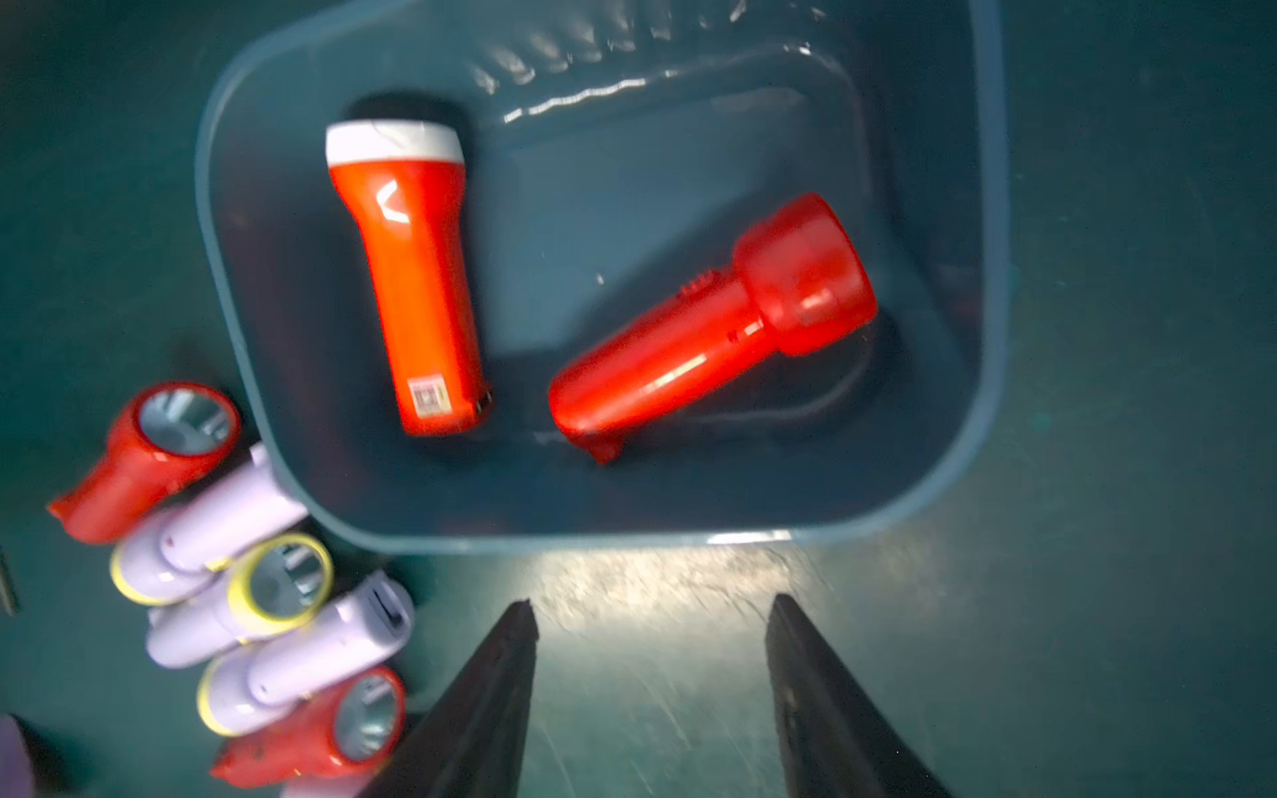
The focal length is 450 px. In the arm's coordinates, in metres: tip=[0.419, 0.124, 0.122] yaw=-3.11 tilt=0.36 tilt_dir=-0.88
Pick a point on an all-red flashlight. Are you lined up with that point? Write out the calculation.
All-red flashlight: pixel (711, 339)
Spot straight below the gripper: (668, 542)
Error right in the picture ≈ 0.009 m
Error up in the picture ≈ 0.055 m
Picture right, in the arm's axes = (cos(yaw), sin(yaw)) = (cos(-3.11), sin(-3.11)) = (-1.000, -0.032)
Picture up, in the arm's axes = (-sin(yaw), cos(yaw)) = (0.032, -1.000)
Move = error right × picture right + error up × picture up = 0.009 × (-1.000, -0.032) + 0.055 × (0.032, -1.000) = (-0.007, -0.055) m
Goal = tip + move = (0.419, 0.124) + (-0.007, -0.055) = (0.412, 0.069) m
Length of the move = √((-0.007)² + (-0.055)²) = 0.055 m
Lined up (within 0.02 m)? 0.055 ≥ 0.02, so no
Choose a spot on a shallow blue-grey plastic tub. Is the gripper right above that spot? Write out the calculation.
Shallow blue-grey plastic tub: pixel (236, 311)
Spot straight below the gripper: (668, 542)
Error right in the picture ≈ -0.156 m
Error up in the picture ≈ 0.063 m
Picture right, in the arm's axes = (cos(yaw), sin(yaw)) = (cos(-3.11), sin(-3.11)) = (-1.000, -0.032)
Picture up, in the arm's axes = (-sin(yaw), cos(yaw)) = (0.032, -1.000)
Move = error right × picture right + error up × picture up = -0.156 × (-1.000, -0.032) + 0.063 × (0.032, -1.000) = (0.158, -0.058) m
Goal = tip + move = (0.419, 0.124) + (0.158, -0.058) = (0.577, 0.066) m
Length of the move = √(0.158² + (-0.058)²) = 0.168 m
Lined up (within 0.02 m)? 0.168 ≥ 0.02, so no
